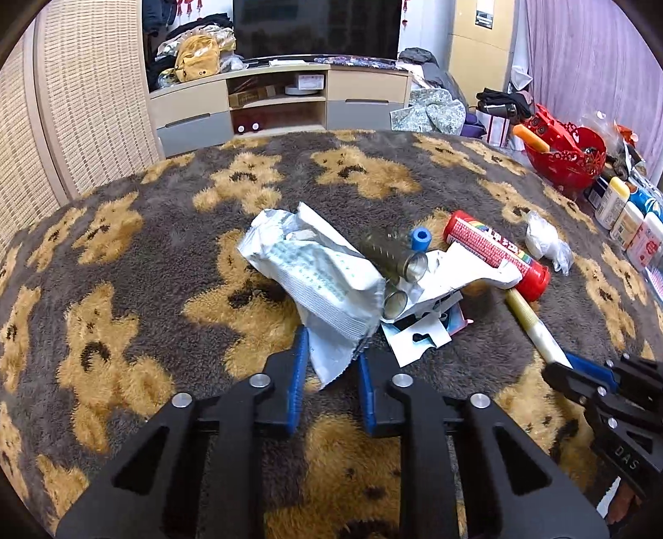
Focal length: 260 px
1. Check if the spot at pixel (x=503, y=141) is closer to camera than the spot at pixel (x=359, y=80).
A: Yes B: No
B
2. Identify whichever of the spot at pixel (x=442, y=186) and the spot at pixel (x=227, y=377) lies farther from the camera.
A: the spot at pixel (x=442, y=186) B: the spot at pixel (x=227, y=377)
A
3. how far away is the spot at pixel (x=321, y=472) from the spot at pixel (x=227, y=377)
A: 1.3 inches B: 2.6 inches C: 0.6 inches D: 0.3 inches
B
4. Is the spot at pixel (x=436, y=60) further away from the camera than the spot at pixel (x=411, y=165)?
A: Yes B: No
A
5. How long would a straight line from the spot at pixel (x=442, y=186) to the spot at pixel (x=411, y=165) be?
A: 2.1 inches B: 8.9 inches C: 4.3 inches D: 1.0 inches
A
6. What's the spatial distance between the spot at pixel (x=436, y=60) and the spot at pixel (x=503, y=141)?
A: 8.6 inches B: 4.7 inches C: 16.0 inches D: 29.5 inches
D
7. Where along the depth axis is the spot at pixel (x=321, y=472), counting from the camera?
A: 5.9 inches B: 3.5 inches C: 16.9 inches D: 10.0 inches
B
